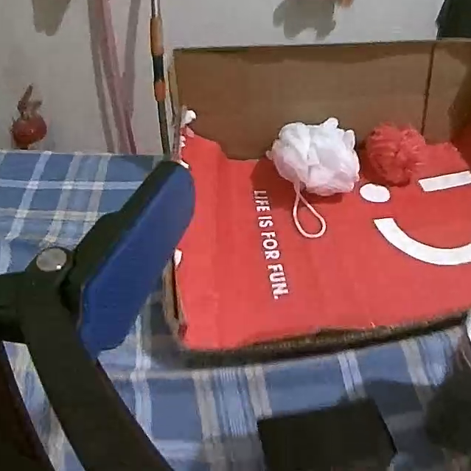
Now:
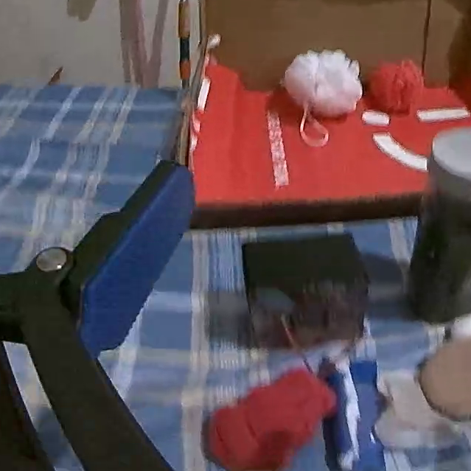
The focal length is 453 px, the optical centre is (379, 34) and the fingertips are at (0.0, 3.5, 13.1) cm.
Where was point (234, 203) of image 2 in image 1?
[232, 344]
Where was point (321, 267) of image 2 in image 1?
[345, 440]
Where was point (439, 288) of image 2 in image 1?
[464, 432]
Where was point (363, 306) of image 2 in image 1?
[389, 463]
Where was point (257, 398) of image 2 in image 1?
out of view
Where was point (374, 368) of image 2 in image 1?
out of view
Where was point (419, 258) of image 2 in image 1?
[442, 403]
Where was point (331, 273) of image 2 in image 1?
[356, 449]
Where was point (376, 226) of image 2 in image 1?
[389, 351]
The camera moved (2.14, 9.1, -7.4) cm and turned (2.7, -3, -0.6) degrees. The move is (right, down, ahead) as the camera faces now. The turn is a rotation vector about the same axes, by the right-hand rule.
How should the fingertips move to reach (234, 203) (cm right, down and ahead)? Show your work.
Same point in image 1: (232, 344)
Lens distortion: too large to triangulate
Estimated depth ~ 30.2 cm
Right of the camera ~ -10.6 cm
Down from the camera ~ 12.3 cm
Offset = (right, down, depth) - fingertips = (-10.6, 12.3, 30.2) - (0.0, 3.5, 13.1) = (-10.6, 8.8, 17.1) cm
Would the fingertips close on that exact spot? no
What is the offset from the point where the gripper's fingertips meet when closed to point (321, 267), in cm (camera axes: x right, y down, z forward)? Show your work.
Same point in image 1: (345, 440)
Lens distortion: too large to triangulate
Estimated depth ~ 22.6 cm
Right of the camera ~ -3.2 cm
Down from the camera ~ 12.9 cm
Offset = (right, down, depth) - fingertips = (-3.2, 12.9, 22.6) - (0.0, 3.5, 13.1) = (-3.2, 9.4, 9.5) cm
Would the fingertips close on that exact spot? no
